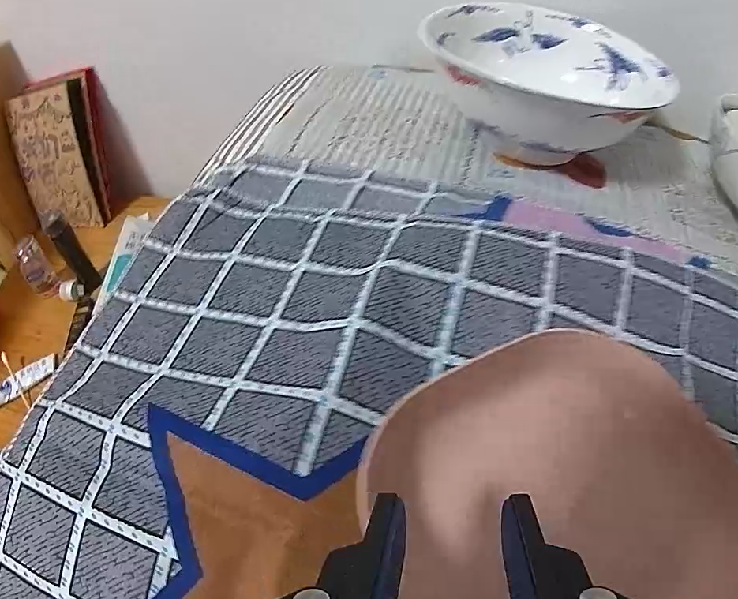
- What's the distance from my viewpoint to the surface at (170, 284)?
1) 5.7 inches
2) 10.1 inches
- 2)
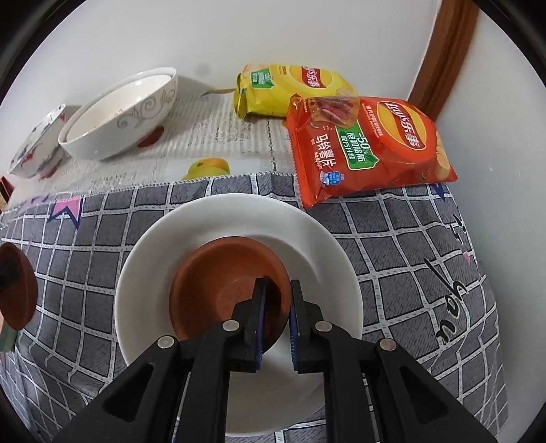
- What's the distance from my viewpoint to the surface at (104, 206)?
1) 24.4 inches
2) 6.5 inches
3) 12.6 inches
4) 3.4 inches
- 2)
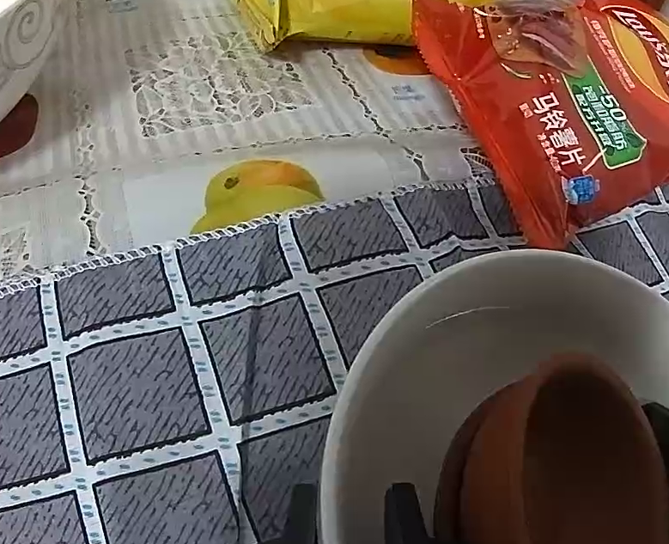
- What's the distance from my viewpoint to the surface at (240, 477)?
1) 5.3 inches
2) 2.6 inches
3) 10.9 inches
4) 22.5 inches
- 1)
